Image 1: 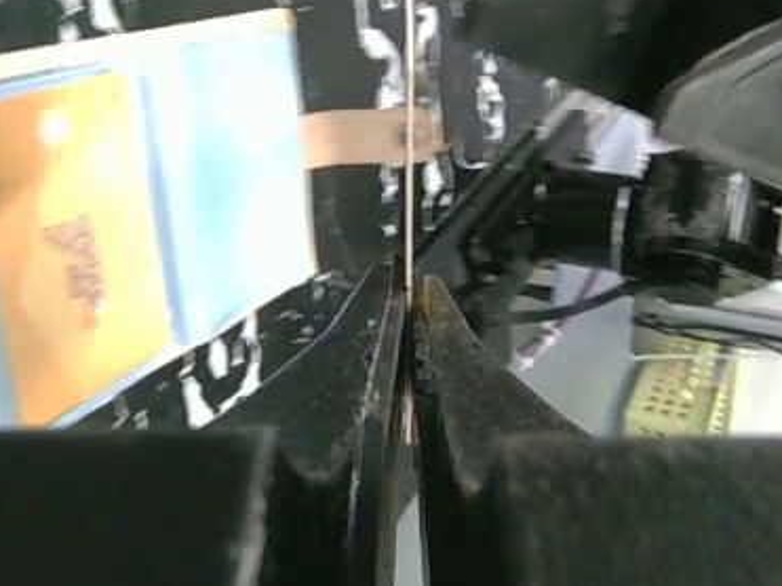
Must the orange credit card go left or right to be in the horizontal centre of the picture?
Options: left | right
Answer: right
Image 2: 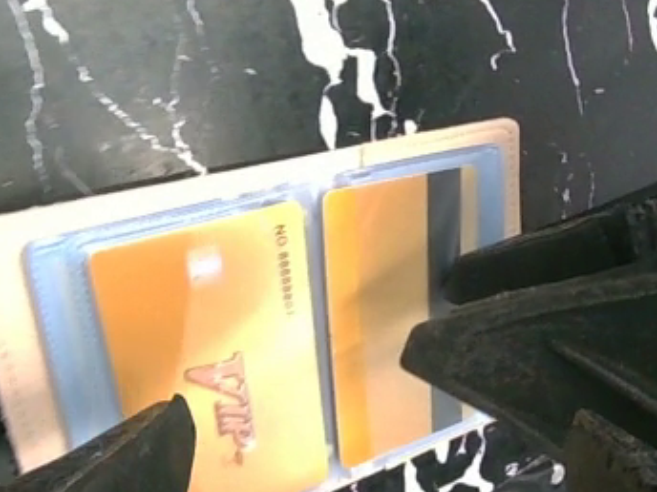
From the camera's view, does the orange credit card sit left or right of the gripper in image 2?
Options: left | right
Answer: left
